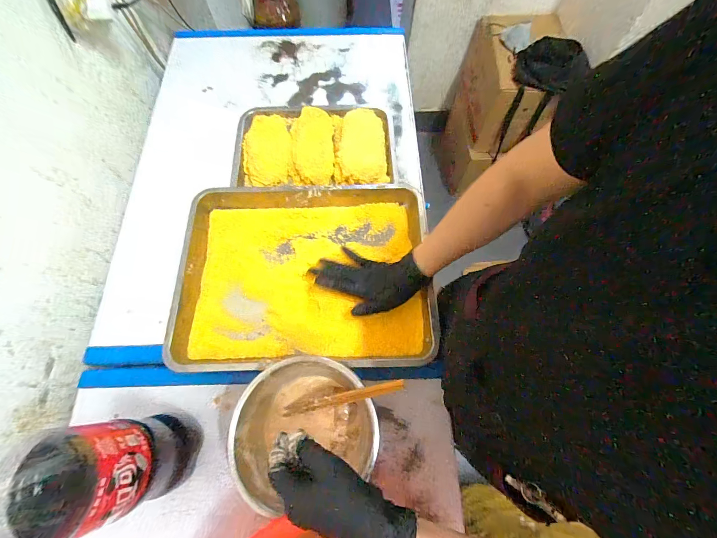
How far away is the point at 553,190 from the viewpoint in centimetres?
37.9

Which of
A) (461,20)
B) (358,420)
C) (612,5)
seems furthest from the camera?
(461,20)

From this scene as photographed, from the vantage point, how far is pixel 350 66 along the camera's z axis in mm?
826

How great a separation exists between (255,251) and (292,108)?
0.387 meters

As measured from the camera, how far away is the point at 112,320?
1.867 ft

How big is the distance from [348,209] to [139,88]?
0.697 meters

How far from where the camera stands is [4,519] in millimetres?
239

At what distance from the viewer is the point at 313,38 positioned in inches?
34.14

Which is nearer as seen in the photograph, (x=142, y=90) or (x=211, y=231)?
(x=211, y=231)

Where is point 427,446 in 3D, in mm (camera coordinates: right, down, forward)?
(110, 282, 492)

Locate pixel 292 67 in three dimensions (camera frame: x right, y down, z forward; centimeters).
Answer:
(-17.8, -54.8, 84.1)

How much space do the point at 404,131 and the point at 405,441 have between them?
2.129 ft

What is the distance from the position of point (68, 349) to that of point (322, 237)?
520 millimetres

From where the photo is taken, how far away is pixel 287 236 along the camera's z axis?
619 millimetres

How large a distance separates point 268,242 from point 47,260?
0.382 metres

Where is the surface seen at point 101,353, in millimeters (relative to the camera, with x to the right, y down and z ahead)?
(-453, 149, 547)

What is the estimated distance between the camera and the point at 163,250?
2.162 feet

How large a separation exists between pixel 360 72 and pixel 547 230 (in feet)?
2.186

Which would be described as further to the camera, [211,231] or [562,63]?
[562,63]

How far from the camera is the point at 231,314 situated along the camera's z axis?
566 millimetres

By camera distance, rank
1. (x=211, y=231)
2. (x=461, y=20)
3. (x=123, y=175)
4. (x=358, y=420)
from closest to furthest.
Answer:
(x=358, y=420) → (x=211, y=231) → (x=123, y=175) → (x=461, y=20)

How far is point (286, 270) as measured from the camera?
1.967 feet

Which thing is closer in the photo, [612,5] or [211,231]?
[211,231]
